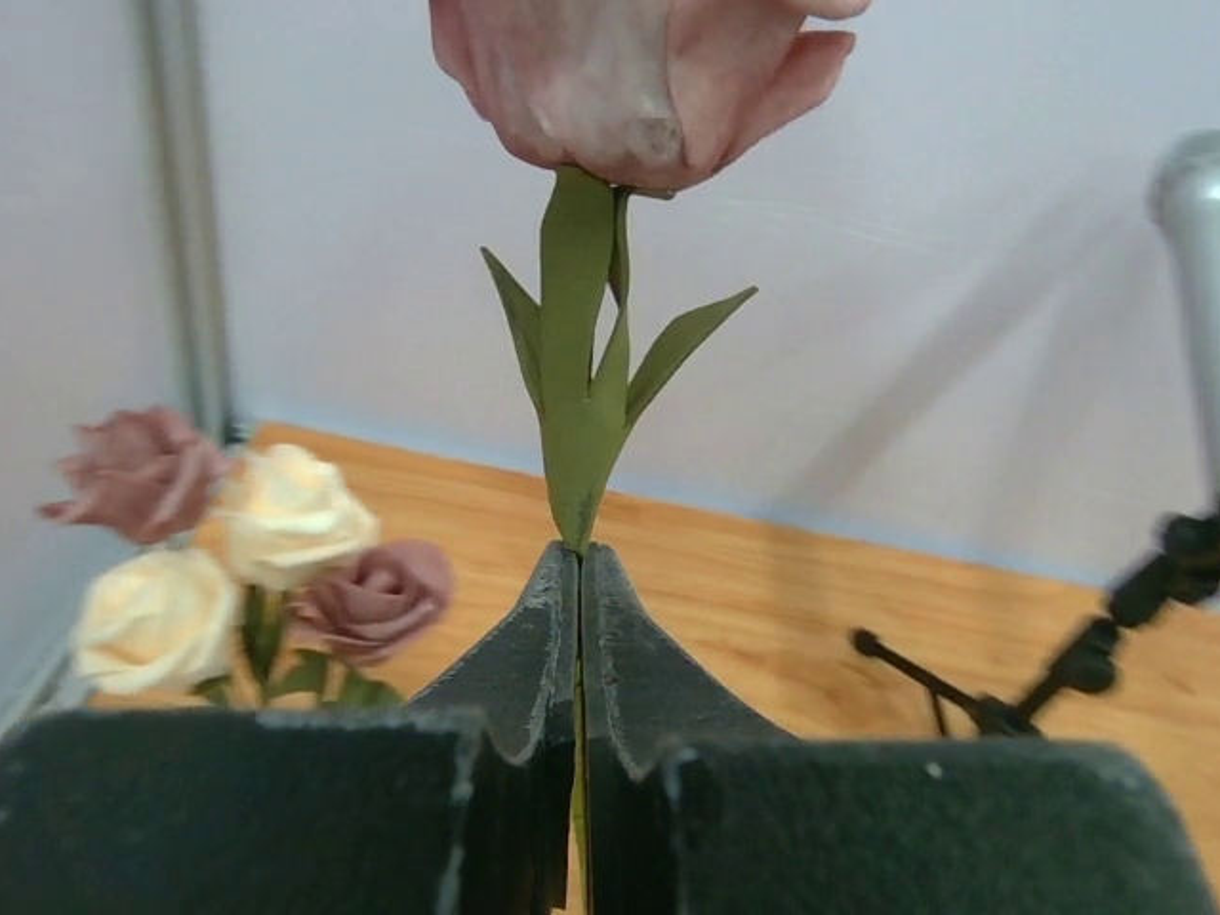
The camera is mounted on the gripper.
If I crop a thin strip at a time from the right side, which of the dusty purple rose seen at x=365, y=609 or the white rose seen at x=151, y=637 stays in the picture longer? the white rose
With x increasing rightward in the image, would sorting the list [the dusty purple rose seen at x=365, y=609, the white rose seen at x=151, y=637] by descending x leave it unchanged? yes
